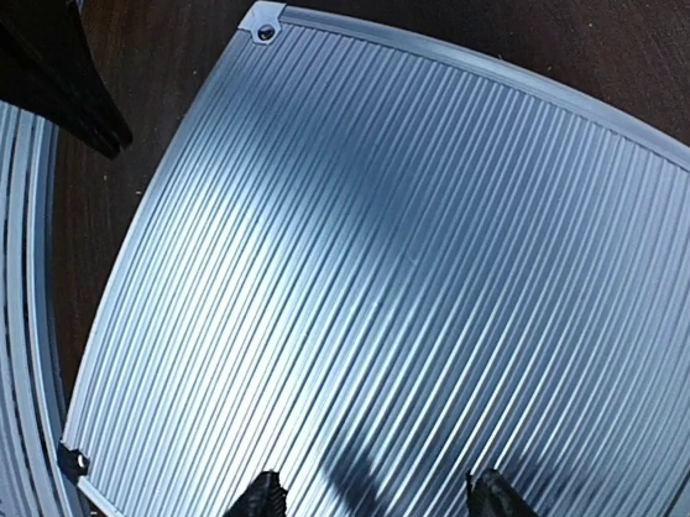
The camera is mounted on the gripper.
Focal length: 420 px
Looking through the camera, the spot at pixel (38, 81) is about ten centimetres away.
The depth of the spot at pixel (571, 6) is seventeen centimetres.
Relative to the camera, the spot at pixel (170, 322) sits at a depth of twelve centimetres.
